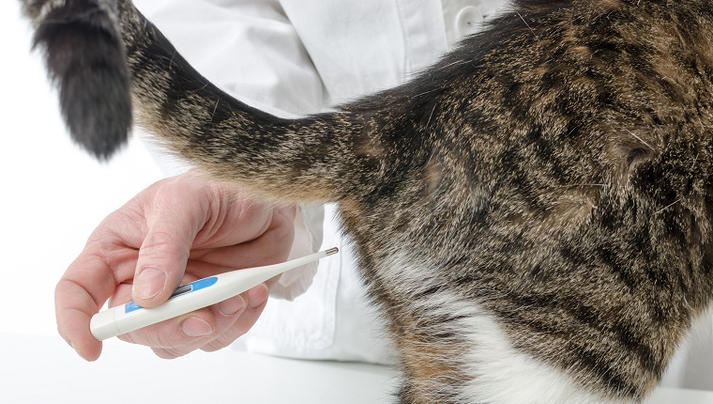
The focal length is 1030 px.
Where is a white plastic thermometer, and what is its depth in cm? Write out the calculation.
Pixel: (190, 297)
Edges: (91, 329), (337, 250)
Apparent size = sqrt((337 - 91)^2 + (329 - 250)^2) = 258 px
Real size ≈ 12.4 cm
Distance = focal length * real size / apparent size = 1030 * 12.4 / 258 = 49.5 cm
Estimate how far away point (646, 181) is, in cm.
45.7
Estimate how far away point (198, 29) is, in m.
0.68
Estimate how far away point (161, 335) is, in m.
0.53
